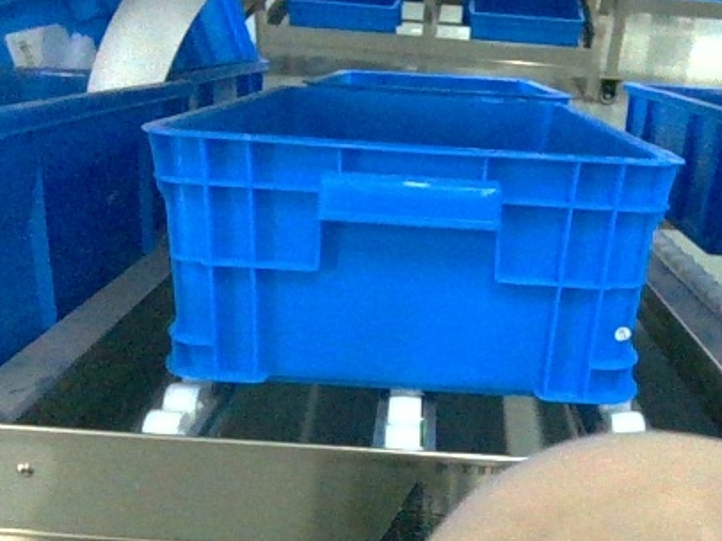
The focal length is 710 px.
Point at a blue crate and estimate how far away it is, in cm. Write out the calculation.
Position in the image: (363, 241)
Edge pixels: (169, 227), (648, 256)
Size in pixels = sqrt((648 - 169)**2 + (256 - 227)**2) = 480 px
Real size ~ 29.1 cm
Depth = focal length * real size / size in pixels = 710 * 29.1 / 480 = 43.0 cm
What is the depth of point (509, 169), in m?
0.405
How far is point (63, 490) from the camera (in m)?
0.393
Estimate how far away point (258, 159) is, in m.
0.405
